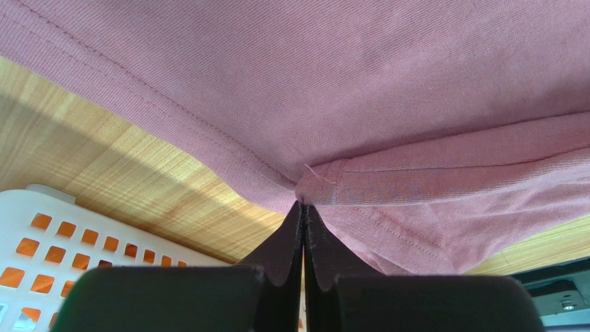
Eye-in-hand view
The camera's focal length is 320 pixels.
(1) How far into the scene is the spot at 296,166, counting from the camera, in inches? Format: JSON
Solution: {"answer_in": 6.0}
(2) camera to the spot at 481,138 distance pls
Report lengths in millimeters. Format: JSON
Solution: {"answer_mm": 138}
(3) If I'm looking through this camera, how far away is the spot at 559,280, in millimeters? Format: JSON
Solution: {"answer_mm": 276}
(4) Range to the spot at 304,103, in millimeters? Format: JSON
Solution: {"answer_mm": 125}
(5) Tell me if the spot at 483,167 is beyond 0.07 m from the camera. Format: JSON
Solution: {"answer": true}
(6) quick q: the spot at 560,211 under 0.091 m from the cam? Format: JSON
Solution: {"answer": false}
